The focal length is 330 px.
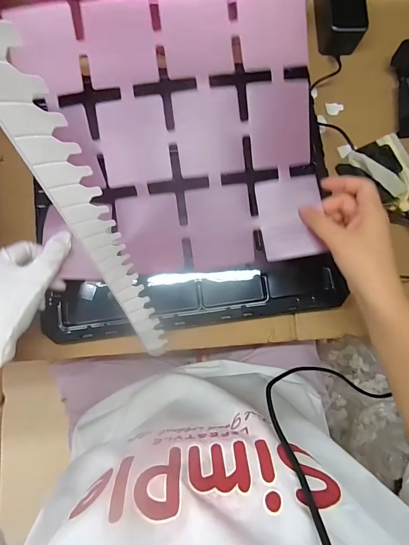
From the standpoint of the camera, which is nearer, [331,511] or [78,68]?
[331,511]

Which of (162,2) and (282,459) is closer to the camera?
(282,459)

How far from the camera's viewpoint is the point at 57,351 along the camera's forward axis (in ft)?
1.37

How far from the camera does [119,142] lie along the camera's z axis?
0.35m

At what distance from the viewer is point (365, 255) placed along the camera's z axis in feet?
1.08

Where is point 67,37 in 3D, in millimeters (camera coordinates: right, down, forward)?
(-144, -248, 334)

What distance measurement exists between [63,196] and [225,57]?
259 mm

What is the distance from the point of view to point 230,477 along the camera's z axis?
27.6cm

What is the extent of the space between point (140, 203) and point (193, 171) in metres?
0.07

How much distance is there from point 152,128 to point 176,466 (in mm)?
323

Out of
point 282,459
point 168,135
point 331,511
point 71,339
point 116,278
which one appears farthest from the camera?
point 71,339

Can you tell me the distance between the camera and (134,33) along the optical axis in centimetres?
33.8

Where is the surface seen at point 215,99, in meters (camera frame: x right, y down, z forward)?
(0.012, -0.188, 0.350)

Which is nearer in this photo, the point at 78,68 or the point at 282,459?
the point at 282,459

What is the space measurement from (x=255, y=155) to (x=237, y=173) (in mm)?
30

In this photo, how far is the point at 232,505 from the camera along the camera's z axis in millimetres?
252

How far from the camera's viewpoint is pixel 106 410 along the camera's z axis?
508 mm

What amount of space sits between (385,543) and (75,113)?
443 millimetres

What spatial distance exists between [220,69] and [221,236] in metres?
0.18

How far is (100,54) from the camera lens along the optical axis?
1.116 ft

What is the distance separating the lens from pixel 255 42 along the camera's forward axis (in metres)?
0.34

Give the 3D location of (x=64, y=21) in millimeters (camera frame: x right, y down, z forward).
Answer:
(-147, -263, 332)

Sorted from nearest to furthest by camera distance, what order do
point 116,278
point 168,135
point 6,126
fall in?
1. point 6,126
2. point 116,278
3. point 168,135
